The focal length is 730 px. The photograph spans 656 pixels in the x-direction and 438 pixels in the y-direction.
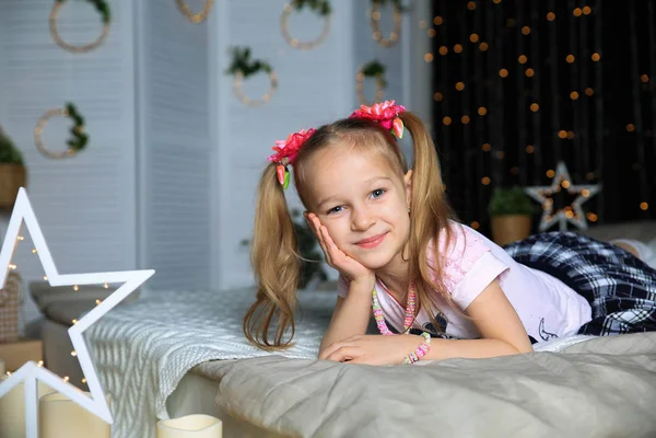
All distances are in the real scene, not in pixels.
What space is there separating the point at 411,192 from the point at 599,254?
0.79 metres

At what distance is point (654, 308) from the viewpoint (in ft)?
5.67

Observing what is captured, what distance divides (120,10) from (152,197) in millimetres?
1106

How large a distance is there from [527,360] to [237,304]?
1.28 meters

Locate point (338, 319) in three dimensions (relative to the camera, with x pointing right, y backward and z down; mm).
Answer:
(21, -1491, 205)

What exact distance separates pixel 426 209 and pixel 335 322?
0.98 feet

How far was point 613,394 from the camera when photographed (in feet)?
3.33

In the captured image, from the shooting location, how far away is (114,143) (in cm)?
427

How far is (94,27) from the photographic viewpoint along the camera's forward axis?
14.0ft

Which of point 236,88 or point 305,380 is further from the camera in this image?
point 236,88

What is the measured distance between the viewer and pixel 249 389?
3.56ft

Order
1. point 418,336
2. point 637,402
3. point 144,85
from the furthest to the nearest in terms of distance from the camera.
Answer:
1. point 144,85
2. point 418,336
3. point 637,402

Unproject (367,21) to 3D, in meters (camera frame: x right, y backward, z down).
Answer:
(0.26, -4.82, -1.31)

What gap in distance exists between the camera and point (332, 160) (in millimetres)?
1404

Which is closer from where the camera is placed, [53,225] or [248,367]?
[248,367]

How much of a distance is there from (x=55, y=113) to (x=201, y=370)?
3.35 meters

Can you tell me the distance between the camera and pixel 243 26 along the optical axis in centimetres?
477

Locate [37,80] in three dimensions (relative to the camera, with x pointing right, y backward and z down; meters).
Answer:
(-1.71, -4.30, -0.82)

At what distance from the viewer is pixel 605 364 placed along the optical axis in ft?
3.68

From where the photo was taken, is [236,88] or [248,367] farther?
[236,88]

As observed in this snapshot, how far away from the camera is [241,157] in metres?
4.82

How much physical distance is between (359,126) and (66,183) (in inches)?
127

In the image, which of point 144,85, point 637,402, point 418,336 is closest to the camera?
point 637,402
